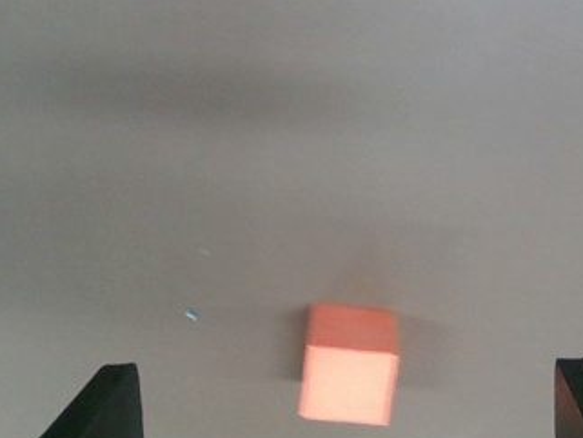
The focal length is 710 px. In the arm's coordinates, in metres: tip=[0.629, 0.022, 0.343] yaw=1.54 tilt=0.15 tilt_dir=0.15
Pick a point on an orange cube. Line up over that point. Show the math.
Orange cube: at (351, 346)
Where the gripper would land: (360, 74)
Error right in the picture: about -0.010 m
Error up in the picture: about -0.185 m
Picture right, in the arm's axes = (cos(yaw), sin(yaw)) = (cos(1.54), sin(1.54)) = (0.031, 1.000)
Picture up, in the arm's axes = (-sin(yaw), cos(yaw)) = (-1.000, 0.031)
Move = error right * picture right + error up * picture up = -0.010 * (0.031, 1.000) + (-0.185) * (-1.000, 0.031) = (0.185, -0.016) m
New position = tip + move = (0.629, 0.022) + (0.185, -0.016) = (0.814, 0.006) m
Distance to move = sqrt(0.185^2 + (-0.016)^2) = 0.186 m
Already lined up (within 0.02 m)? 0.186 >= 0.02, so no
